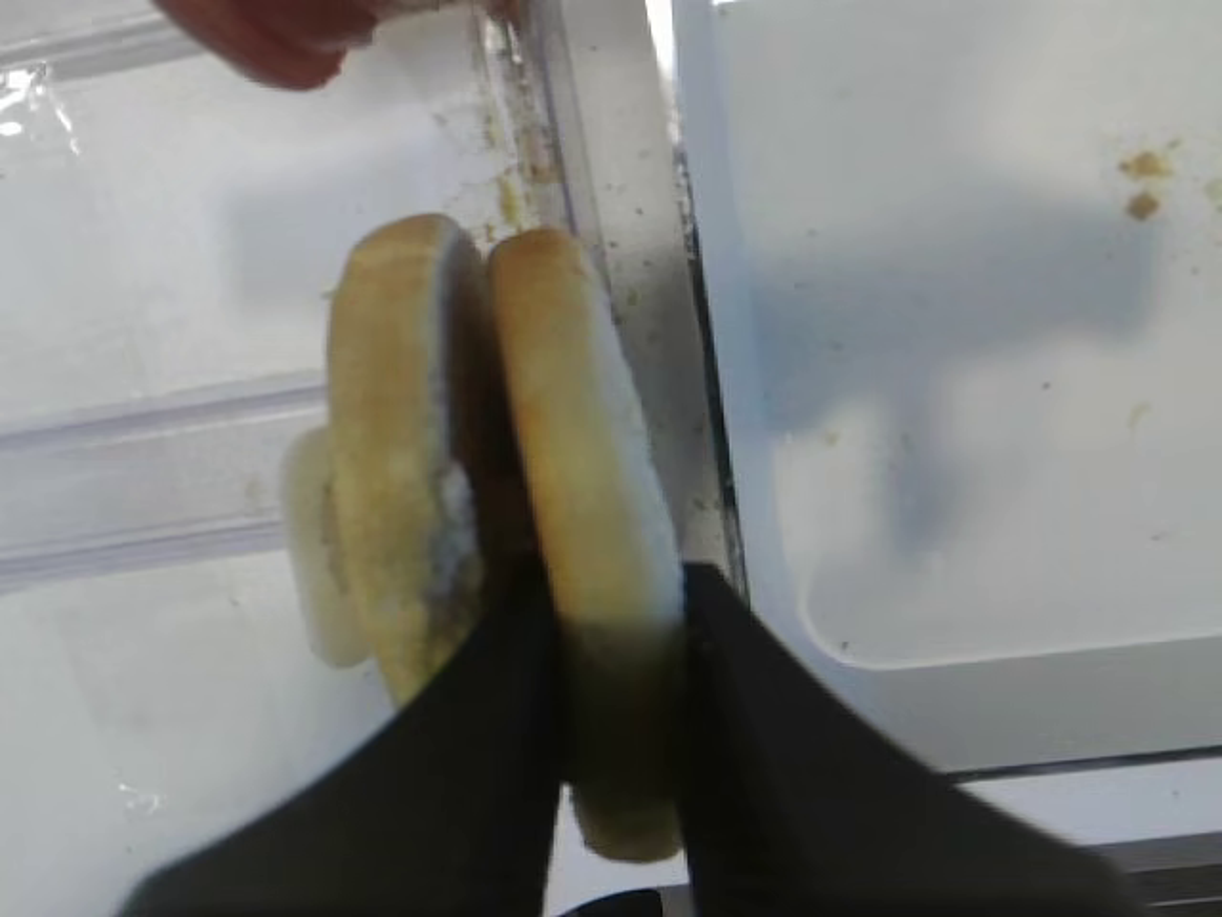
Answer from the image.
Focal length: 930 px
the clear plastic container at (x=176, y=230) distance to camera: 7 inches
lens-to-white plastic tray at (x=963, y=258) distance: 7 inches
